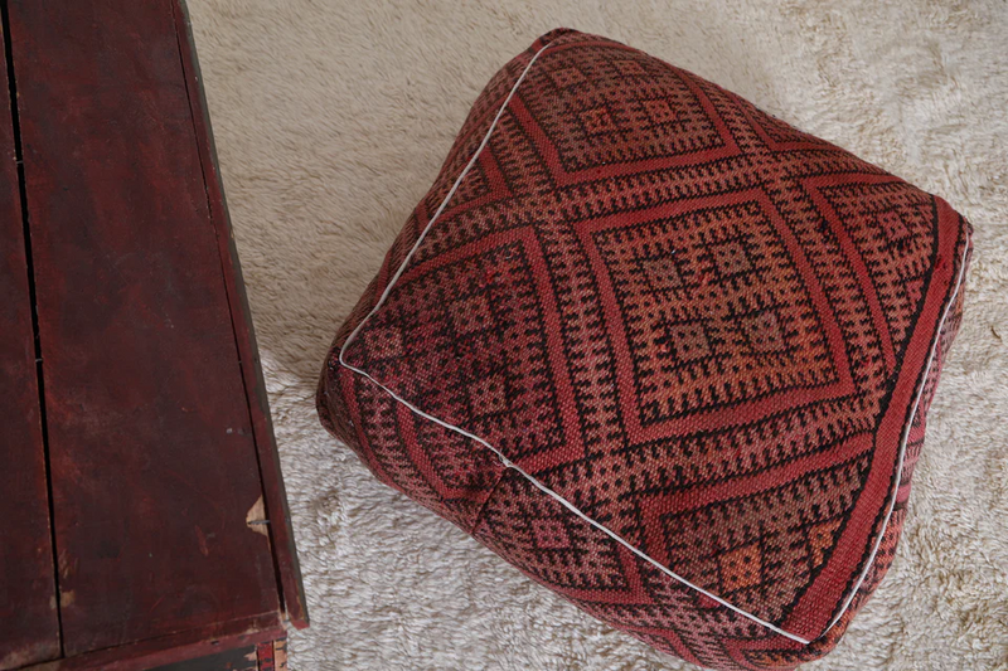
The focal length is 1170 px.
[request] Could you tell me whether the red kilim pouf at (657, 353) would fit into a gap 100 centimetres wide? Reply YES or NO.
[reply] YES
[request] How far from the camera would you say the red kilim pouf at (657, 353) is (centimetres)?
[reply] I'd say 111.4 centimetres.
